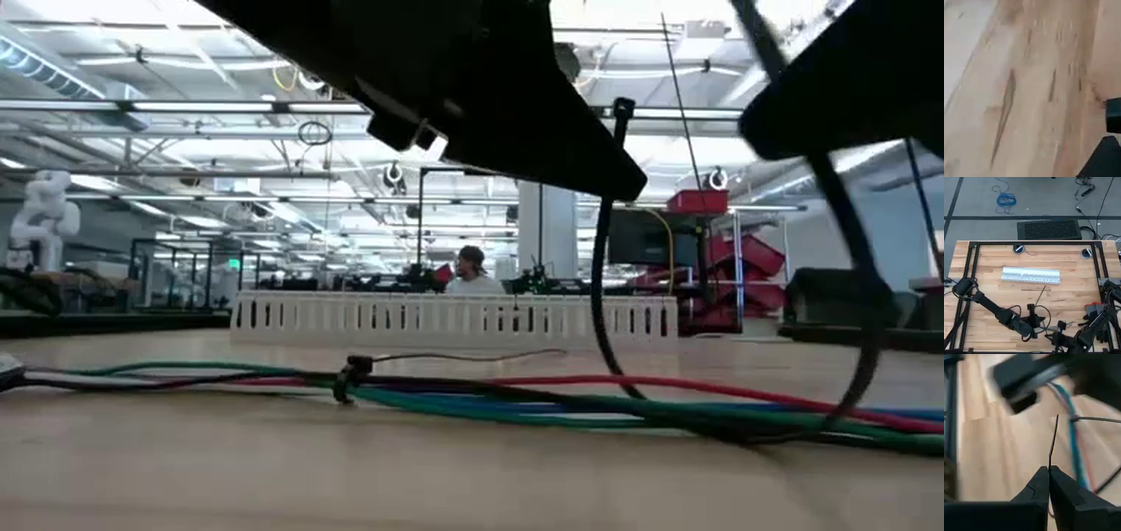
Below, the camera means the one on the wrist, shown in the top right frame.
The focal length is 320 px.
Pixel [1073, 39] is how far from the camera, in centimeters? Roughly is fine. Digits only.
30
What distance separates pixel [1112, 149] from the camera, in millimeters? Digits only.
93
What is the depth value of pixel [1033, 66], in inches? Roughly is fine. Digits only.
12
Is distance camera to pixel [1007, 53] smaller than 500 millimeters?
yep
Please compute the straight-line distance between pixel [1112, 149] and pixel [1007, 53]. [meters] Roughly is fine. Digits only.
0.24
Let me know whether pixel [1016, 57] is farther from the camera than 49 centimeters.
nope
